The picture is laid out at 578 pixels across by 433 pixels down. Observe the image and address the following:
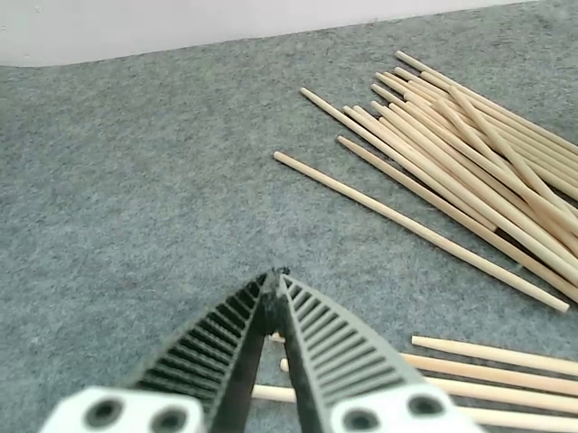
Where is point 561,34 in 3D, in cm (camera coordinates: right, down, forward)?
(22.6, -15.0, 33.6)

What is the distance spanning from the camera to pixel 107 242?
274mm

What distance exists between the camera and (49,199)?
1.029 ft

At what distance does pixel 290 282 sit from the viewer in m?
0.122

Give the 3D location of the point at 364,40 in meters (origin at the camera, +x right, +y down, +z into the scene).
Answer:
(0.072, -0.167, 0.387)

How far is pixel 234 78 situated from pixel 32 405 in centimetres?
29.8

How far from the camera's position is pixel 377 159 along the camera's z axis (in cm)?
27.6

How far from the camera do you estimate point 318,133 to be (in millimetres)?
310

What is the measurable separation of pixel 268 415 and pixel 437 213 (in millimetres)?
146

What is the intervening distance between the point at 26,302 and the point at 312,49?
1.036ft

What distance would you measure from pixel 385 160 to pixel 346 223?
0.062 meters

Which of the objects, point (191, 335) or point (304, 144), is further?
point (304, 144)

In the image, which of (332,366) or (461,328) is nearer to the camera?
(332,366)

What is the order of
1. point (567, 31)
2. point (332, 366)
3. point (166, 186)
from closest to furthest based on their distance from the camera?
point (332, 366)
point (166, 186)
point (567, 31)

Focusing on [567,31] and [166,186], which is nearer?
[166,186]

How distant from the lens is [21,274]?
0.880 ft

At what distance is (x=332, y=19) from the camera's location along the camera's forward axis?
416 millimetres

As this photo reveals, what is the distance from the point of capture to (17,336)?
23.7 cm

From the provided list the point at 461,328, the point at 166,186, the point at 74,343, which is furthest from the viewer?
the point at 166,186

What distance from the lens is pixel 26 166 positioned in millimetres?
349

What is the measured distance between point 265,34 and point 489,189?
29.8cm

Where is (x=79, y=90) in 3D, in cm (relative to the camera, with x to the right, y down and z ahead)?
(-21.3, -12.8, 41.9)

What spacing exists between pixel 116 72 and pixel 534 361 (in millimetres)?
437
